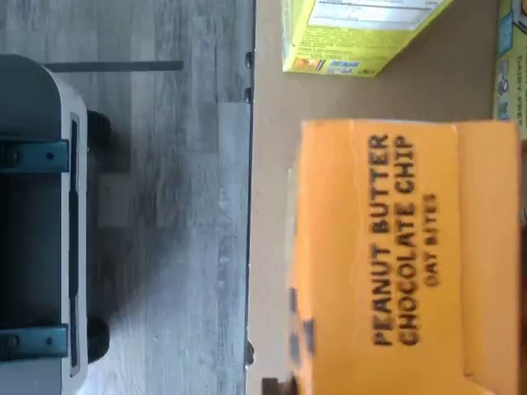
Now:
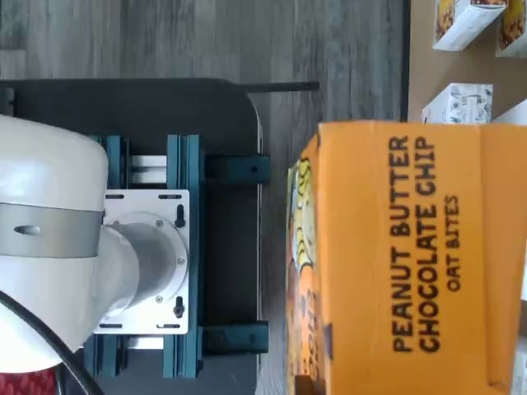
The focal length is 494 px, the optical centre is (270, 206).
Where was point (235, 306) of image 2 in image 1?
[38, 307]
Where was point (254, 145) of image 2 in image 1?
[58, 129]
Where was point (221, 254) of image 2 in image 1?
[21, 250]
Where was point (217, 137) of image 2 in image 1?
[15, 121]
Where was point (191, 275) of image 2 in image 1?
out of view
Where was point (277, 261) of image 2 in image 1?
[139, 252]
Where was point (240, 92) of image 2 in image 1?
[41, 71]
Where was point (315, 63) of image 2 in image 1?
[179, 41]
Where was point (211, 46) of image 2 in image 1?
[66, 21]
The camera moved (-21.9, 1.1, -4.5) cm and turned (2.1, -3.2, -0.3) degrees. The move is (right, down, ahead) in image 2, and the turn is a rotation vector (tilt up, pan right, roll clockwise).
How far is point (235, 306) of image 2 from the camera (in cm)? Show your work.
In image 1: (38, 307)
Lens distortion: small
Corrected for the turn = (38, 307) rotated by (-2.1, 3.2, 0.3) degrees = (69, 322)
Shift in x = 69 − 235 = -166 px
Pixels from centre = 69 − 270 = -201 px
Depth = (focal length × move right − pixels from centre × move ahead) / shift = (494 × (-21.9) − (-201) × (-4.5)) / (-166) = (-10818.6 − 904.5) / (-166) = -11723.1 / (-166) = 70.6 cm
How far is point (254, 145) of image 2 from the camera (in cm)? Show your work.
In image 1: (58, 129)
Lens distortion: small
Corrected for the turn = (58, 129) rotated by (-2.1, 3.2, 0.3) degrees = (91, 148)
Shift in x = 91 − 254 = -163 px
Pixels from centre = 91 − 270 = -179 px
Depth = (focal length × move right − pixels from centre × move ahead) / shift = (494 × (-21.9) − (-179) × (-4.5)) / (-163) = (-10818.6 − 805.5) / (-163) = -11624.1 / (-163) = 71.3 cm
